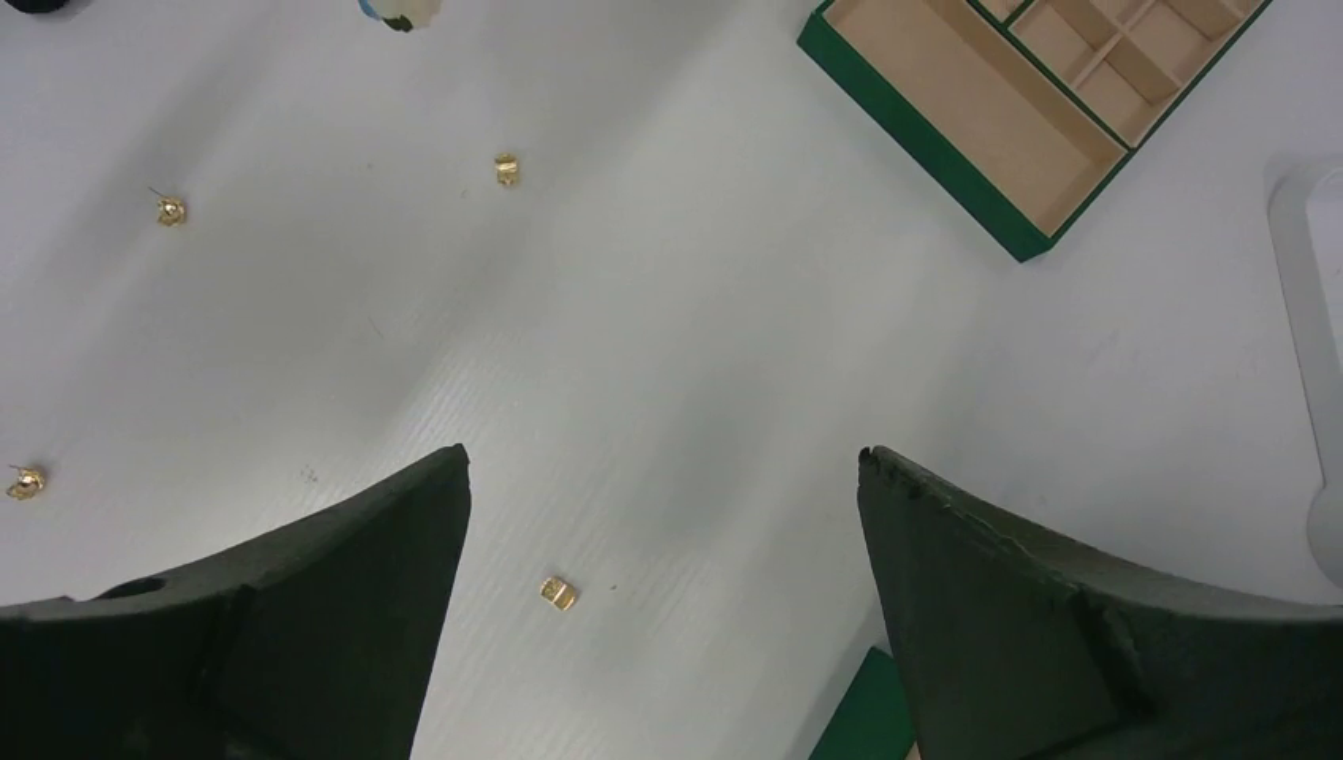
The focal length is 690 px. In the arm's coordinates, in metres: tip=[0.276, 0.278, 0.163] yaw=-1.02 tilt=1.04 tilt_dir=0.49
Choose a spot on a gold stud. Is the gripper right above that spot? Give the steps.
Gold stud: pixel (556, 592)
Spot straight below the gripper: (625, 473)
Error right in the picture ~ -0.030 m
Error up in the picture ~ -0.050 m
Picture right, in the arm's axes = (cos(yaw), sin(yaw)) = (cos(-1.02), sin(-1.02)) = (0.523, -0.852)
Picture up, in the arm's axes = (-sin(yaw), cos(yaw)) = (0.852, 0.523)
Move = error right * picture right + error up * picture up = -0.030 * (0.523, -0.852) + (-0.050) * (0.852, 0.523) = (-0.058, -0.001) m
Target = tip + move = (0.276, 0.278) + (-0.058, -0.001) = (0.218, 0.277) m
Distance to move = sqrt((-0.058)**2 + (-0.001)**2) = 0.058 m
Lined up (within 0.02 m)? 0.058 >= 0.02, so no
